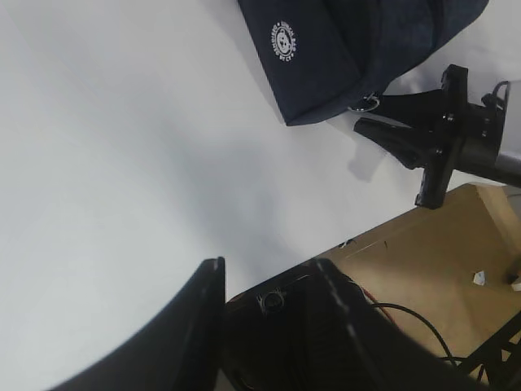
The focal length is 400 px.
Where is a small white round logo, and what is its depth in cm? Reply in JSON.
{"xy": [282, 36], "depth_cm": 37.6}
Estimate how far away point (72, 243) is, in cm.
37.2
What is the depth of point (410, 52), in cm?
30.7
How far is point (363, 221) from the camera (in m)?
0.453
